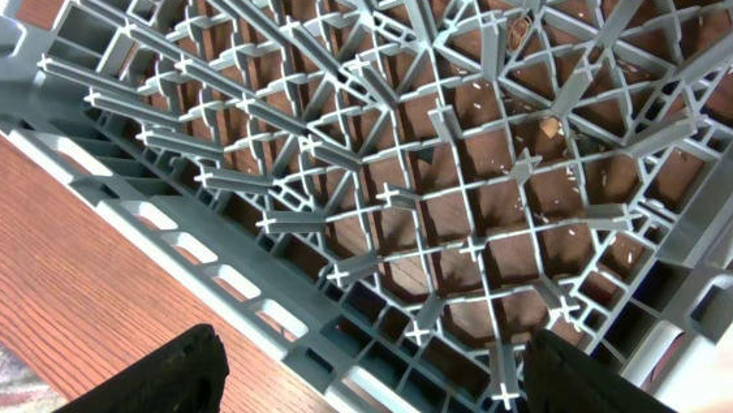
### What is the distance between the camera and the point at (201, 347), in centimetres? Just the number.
8.9

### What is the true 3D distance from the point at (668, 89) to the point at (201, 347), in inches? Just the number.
12.1

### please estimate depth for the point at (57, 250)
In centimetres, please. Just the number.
41.5

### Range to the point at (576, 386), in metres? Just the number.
0.073

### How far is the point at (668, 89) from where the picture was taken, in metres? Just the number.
0.266

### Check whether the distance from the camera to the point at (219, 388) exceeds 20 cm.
no

